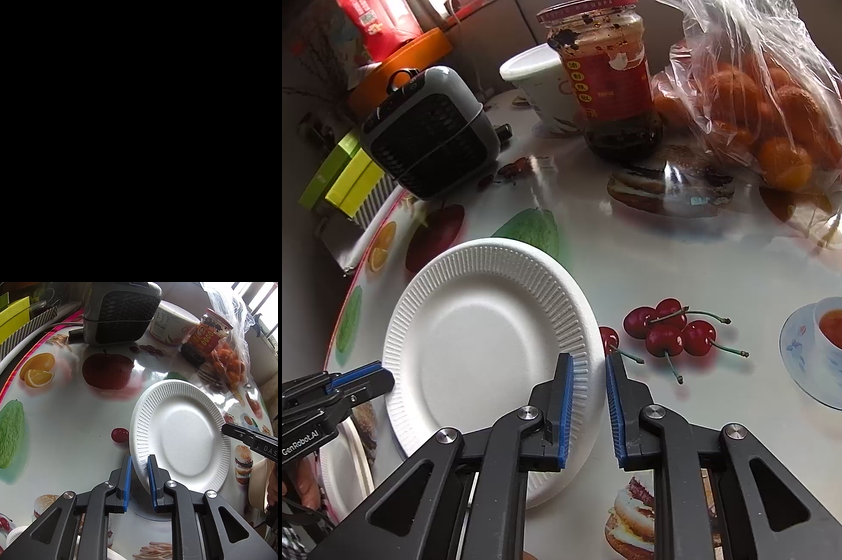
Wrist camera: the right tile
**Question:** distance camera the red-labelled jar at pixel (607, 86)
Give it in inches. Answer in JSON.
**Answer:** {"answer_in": 5.4}

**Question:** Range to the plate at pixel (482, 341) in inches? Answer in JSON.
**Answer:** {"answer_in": 6.3}

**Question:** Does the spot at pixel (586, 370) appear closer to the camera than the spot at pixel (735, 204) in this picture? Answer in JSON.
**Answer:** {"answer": true}

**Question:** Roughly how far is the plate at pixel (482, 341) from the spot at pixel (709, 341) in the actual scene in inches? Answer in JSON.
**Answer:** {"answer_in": 5.3}

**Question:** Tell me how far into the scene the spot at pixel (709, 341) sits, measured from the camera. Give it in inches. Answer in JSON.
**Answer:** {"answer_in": 4.6}

